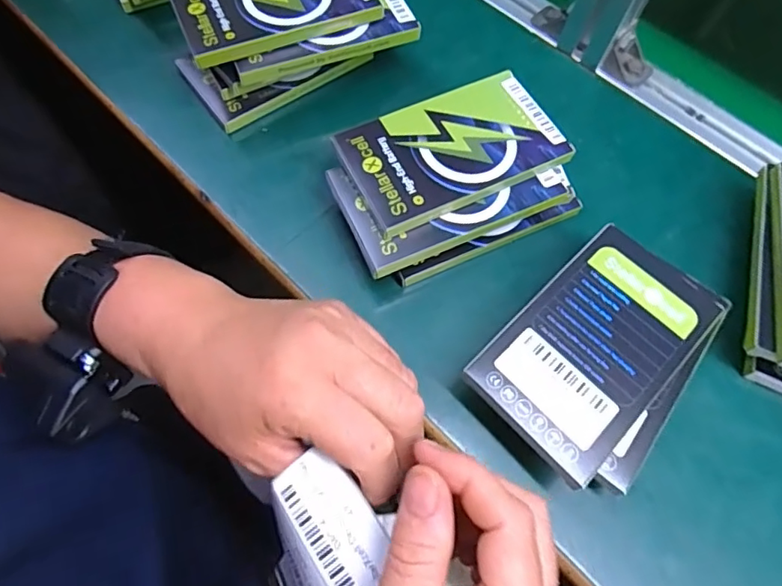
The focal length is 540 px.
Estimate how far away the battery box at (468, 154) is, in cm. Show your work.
Edge pixels: (358, 190), (543, 110)
Real size: about 12.8 cm
Size in pixels = sqrt((543 - 358)^2 + (190 - 110)^2) = 202 px
Depth = focal length * real size / size in pixels = 540 * 12.8 / 202 = 34.2 cm
